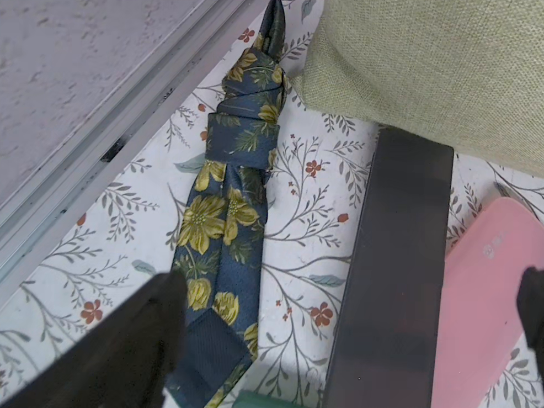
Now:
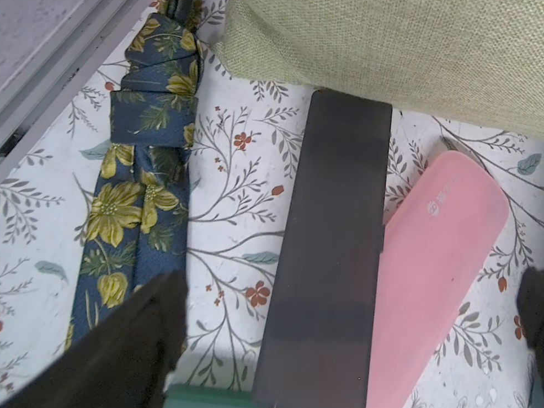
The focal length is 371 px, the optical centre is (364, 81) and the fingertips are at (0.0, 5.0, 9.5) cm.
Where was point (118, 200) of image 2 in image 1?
[206, 211]
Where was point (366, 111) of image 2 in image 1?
[432, 152]
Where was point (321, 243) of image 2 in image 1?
[387, 273]
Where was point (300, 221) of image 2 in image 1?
[369, 249]
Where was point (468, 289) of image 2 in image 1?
[519, 335]
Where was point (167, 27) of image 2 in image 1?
[262, 61]
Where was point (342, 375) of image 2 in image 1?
[404, 403]
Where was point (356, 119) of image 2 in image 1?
[422, 159]
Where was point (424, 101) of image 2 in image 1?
[489, 148]
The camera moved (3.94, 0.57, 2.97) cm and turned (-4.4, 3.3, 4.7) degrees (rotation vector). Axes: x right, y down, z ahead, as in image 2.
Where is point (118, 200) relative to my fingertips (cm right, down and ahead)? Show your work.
Match in image 1: (206, 211)
Lens distortion: small
Without the rotation = (206, 211) rotated by (4.4, -3.3, -4.7) degrees = (195, 196)
Shift in x = 195 − 118 = 77 px
Pixels from centre = 195 − 364 = -169 px
Depth = (focal length × move right − pixels from centre × move ahead) ÷ shift = (371 × 3.94 − (-169) × 2.97) ÷ 77 = (1461.74 − (-501.93)) ÷ 77 = 1963.67 ÷ 77 = 25.5 cm
Right of the camera ≈ -16.8 cm
Down from the camera ≈ 7.6 cm
From the fingertips = (right, down, depth) − fingertips = (-16.8, 7.6, 25.5) − (0.0, 5.0, 9.5) = (-16.8, 2.6, 16.0) cm
Between the fingers? no
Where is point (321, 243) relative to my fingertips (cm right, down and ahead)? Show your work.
Match in image 1: (387, 273)
Lens distortion: small
Without the rotation = (387, 273) rotated by (4.4, -3.3, -4.7) degrees = (379, 236)
Shift in x = 379 − 321 = 58 px
Pixels from centre = 379 − 364 = 15 px
Depth = (focal length × move right − pixels from centre × move ahead) ÷ shift = (371 × 3.94 − 15 × 2.97) ÷ 58 = (1461.74 − 44.55) ÷ 58 = 1417.19 ÷ 58 = 24.4 cm
Right of the camera ≈ -2.8 cm
Down from the camera ≈ 10.0 cm
From the fingertips = (right, down, depth) − fingertips = (-2.8, 10.0, 24.4) − (0.0, 5.0, 9.5) = (-2.8, 5.0, 14.9) cm
Between the fingers? no
